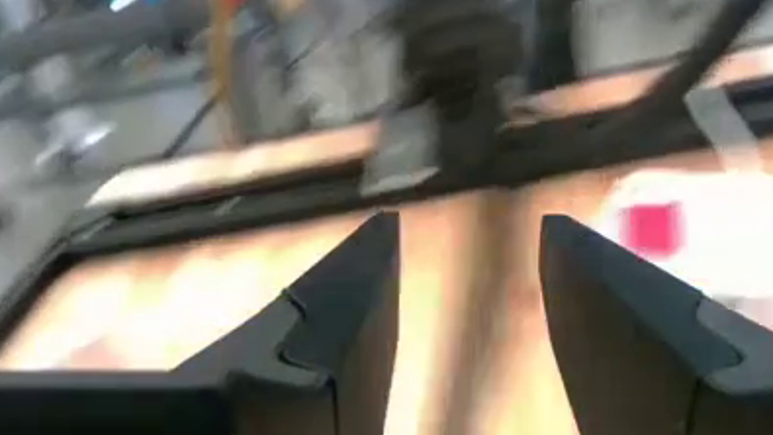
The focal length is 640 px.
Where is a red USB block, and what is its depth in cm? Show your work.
Position in the image: (652, 220)
Edges: (621, 230), (682, 230)
Apparent size = 682 - 621 = 61 px
Real size ~ 3.0 cm
Depth = focal length * real size / apparent size = 640 * 3.0 / 61 = 31.5 cm
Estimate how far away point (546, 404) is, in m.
0.320
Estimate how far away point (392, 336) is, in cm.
9.2
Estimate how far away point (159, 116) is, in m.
3.155
